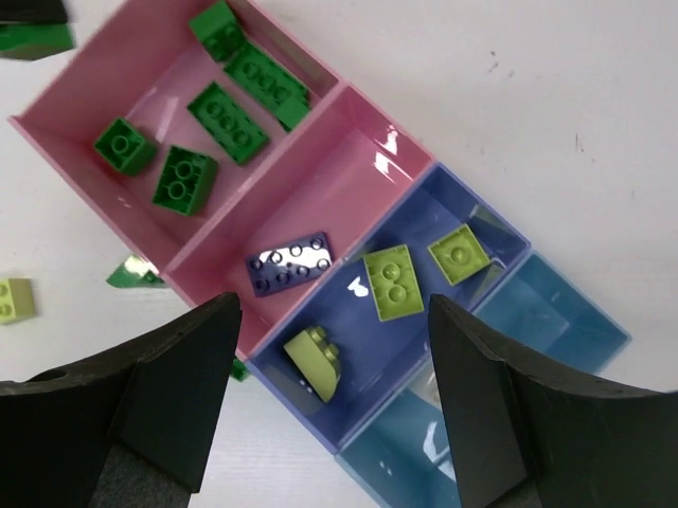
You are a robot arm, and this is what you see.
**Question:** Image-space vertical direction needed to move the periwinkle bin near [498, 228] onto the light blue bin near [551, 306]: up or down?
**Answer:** down

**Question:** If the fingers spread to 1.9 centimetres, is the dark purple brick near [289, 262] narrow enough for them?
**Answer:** no

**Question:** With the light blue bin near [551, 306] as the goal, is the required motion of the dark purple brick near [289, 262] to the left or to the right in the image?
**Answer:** right

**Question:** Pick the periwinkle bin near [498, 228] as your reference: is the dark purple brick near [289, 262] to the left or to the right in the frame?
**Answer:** left

